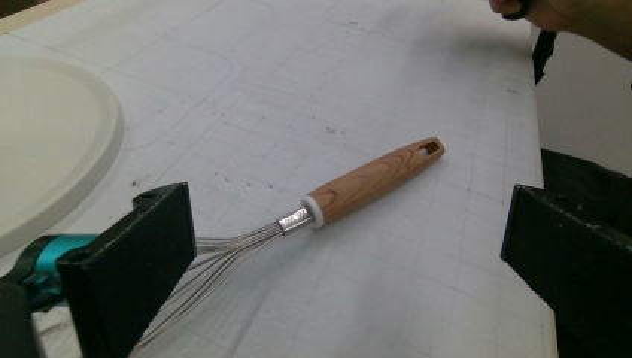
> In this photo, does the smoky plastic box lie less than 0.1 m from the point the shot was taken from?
smoky plastic box not found
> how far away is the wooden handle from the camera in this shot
0.207 m
